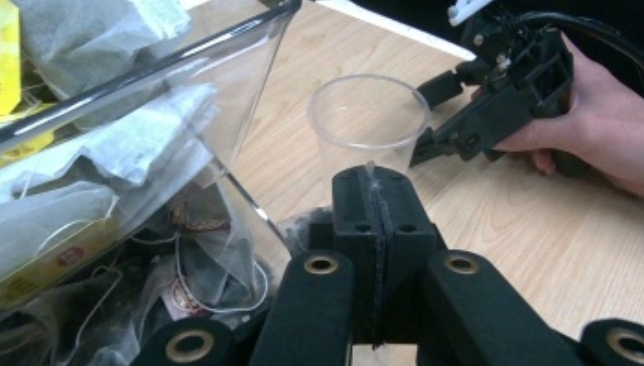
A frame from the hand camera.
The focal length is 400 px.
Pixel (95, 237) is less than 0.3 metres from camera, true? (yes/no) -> yes
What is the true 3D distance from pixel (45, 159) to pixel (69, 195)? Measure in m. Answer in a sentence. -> A string stretched from pixel (45, 159) to pixel (69, 195) would measure 0.010 metres.
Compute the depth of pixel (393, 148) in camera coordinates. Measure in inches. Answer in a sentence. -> The camera is separated from pixel (393, 148) by 8.5 inches.
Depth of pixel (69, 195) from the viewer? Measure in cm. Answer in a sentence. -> Pixel (69, 195) is at a depth of 9.6 centimetres.
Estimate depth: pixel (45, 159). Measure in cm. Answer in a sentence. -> Relative to the camera, pixel (45, 159) sits at a depth of 9.4 centimetres.
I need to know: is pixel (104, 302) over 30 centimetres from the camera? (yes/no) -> no
